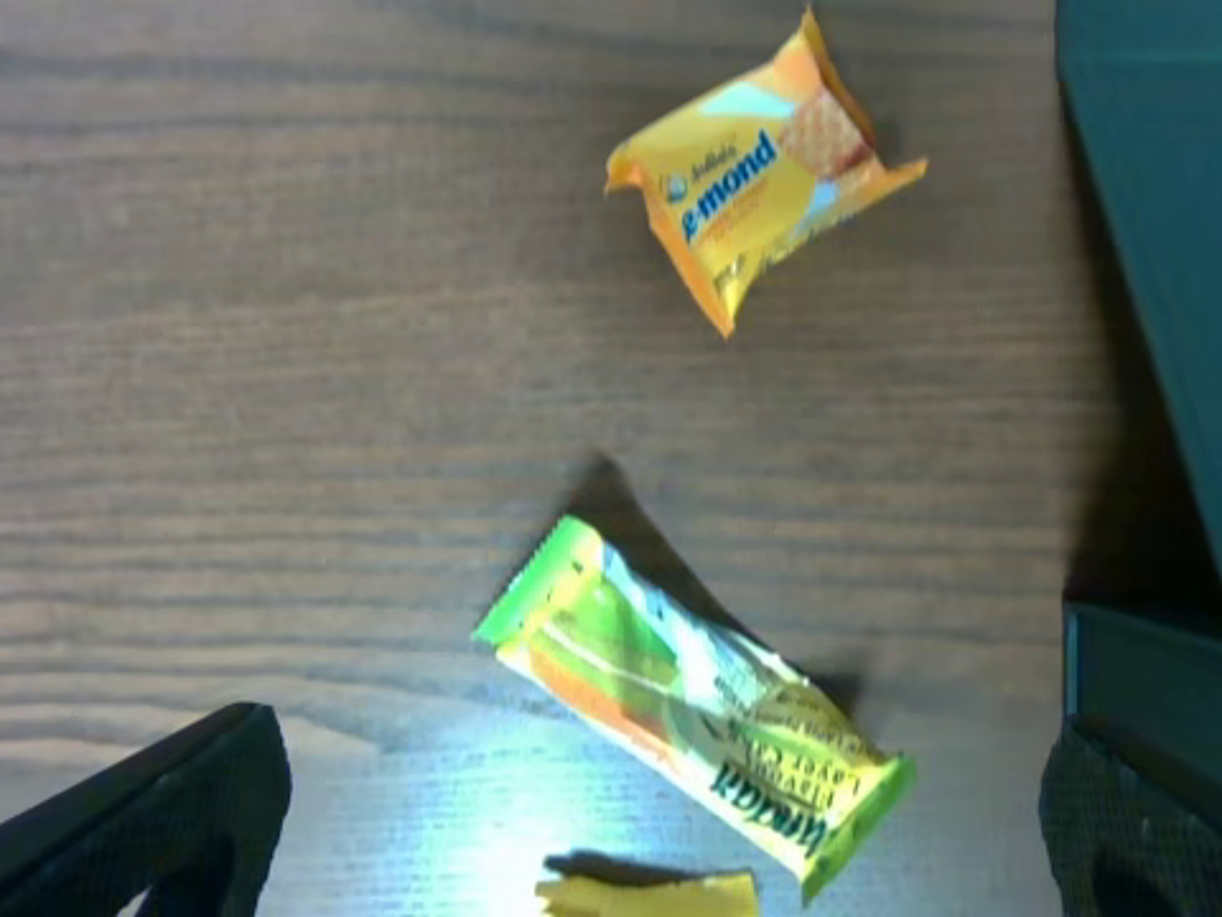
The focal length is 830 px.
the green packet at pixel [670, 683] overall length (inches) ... 4.6
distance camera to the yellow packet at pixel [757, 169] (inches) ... 8.9
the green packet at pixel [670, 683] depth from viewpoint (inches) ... 9.0
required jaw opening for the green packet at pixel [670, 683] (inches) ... 1.8
